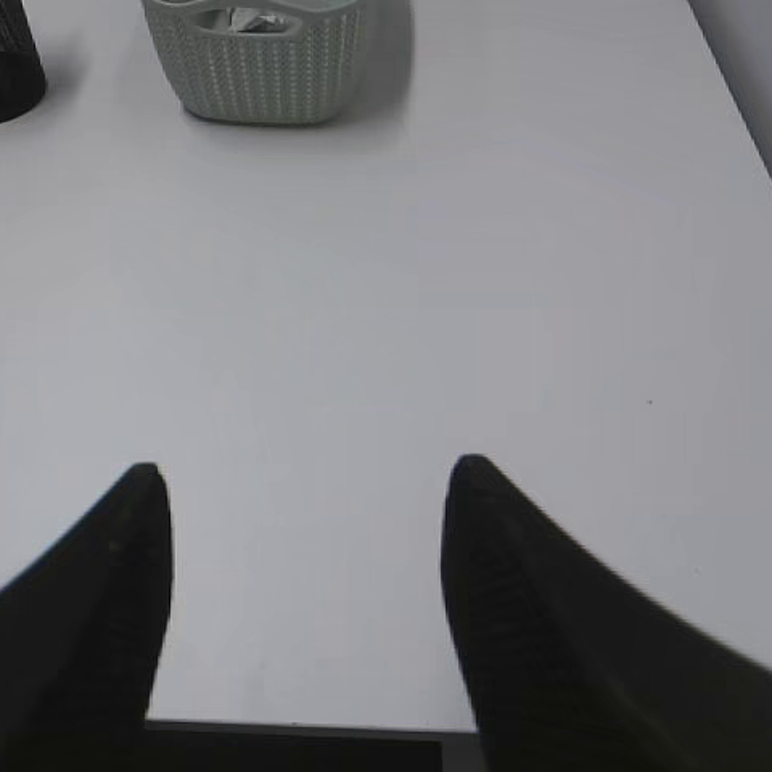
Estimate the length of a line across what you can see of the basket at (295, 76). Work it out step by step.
Physical size ≈ 12.9 cm
Opposite edges: (161, 62), (364, 62)
Size in pixels = 364 - 161 = 203 px
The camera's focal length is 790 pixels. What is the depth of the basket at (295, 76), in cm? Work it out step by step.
Depth = focal length × physical size / size in pixels = 790 × 12.9 / 203 = 50.2 cm
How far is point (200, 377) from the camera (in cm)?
40.1
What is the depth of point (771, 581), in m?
0.330
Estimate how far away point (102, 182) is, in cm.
49.9
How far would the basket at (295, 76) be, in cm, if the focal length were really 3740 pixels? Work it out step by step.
Depth = focal length × physical size / size in pixels = 3740 × 12.9 / 203 = 237.7 cm
